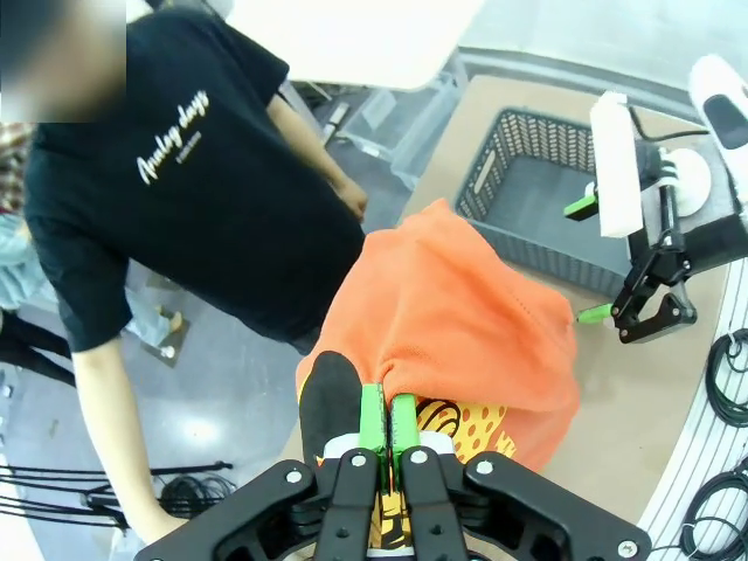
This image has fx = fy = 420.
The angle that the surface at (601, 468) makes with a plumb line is 90°.
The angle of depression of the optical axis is 58°.
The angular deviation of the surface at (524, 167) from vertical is 89°.
